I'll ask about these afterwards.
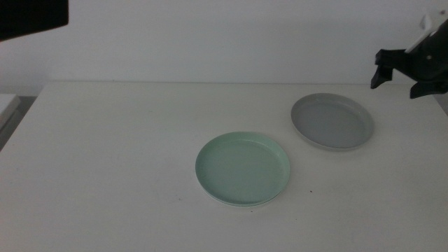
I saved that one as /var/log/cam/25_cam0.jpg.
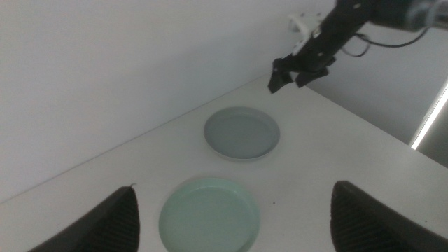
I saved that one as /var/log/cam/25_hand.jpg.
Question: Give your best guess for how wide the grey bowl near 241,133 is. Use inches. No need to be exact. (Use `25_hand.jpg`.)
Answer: 7 inches.

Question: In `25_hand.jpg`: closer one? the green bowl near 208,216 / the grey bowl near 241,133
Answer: The green bowl.

